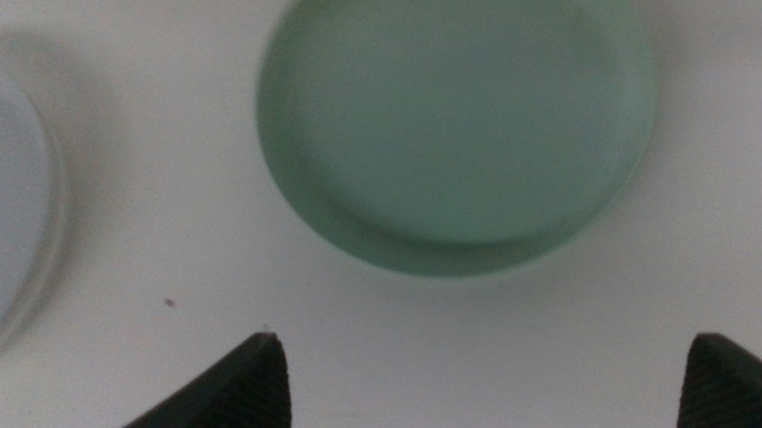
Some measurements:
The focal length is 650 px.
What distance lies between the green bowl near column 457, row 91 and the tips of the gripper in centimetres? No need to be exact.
23 cm

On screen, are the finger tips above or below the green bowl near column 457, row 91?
below

